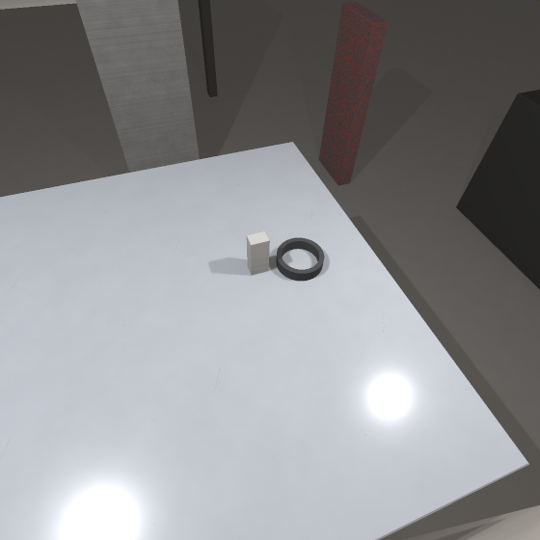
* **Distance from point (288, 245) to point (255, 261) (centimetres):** 10
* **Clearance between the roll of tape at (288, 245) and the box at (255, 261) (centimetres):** 2
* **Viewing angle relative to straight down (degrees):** 39
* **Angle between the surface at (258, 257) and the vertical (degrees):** 0
